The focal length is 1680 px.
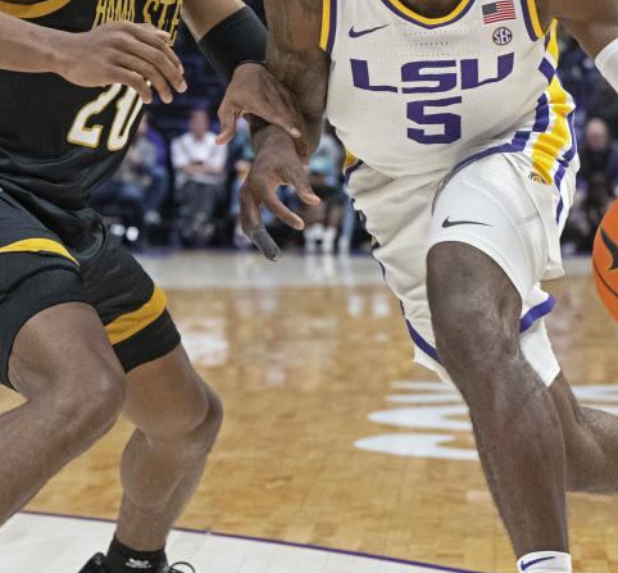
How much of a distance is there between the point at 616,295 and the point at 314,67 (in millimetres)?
740

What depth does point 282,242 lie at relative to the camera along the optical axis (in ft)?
51.3

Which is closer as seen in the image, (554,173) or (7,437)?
(7,437)

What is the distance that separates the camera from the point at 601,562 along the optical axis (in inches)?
167

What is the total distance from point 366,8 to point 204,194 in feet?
39.2

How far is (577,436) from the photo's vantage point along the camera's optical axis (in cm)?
343

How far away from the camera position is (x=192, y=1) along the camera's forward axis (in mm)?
3617

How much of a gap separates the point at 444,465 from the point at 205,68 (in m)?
13.0

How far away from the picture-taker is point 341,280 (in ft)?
40.7

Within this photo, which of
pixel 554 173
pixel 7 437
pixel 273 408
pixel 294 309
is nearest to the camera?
pixel 7 437

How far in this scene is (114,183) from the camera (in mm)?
14802

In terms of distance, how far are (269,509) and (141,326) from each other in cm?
155

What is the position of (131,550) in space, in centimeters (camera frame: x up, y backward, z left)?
(-58, -369, 39)

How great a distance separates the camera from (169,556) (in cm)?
424

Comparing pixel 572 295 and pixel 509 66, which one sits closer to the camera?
pixel 509 66

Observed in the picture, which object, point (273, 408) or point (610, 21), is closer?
point (610, 21)

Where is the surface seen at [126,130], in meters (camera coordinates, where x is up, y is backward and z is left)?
(0.32, -3.44, 0.37)

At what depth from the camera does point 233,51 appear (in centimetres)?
361

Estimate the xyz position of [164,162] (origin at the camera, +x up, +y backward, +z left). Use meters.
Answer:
(1.18, -15.95, 1.37)

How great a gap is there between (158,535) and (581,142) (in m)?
11.2

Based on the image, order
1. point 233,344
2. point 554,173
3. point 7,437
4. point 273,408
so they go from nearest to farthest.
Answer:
point 7,437
point 554,173
point 273,408
point 233,344

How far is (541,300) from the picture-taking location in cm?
335

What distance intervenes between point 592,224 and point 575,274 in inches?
65.2
